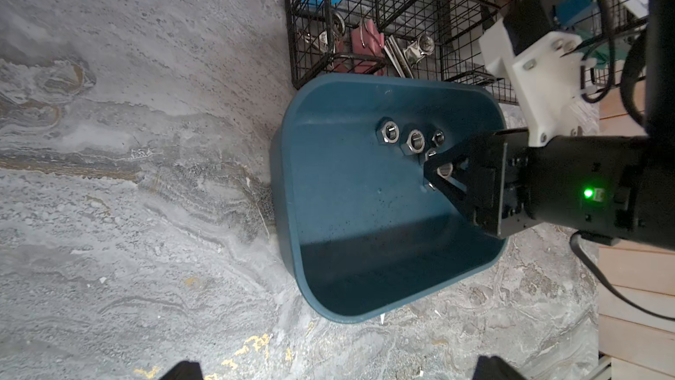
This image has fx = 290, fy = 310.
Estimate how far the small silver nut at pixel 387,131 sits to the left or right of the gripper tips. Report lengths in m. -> The TCP must translate sideways to align with the small silver nut at pixel 387,131, by 0.049 m right.
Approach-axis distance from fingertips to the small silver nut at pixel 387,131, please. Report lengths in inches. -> Projected onto the approach axis, the distance from the fingertips to the small silver nut at pixel 387,131 comes to 8.8 in.
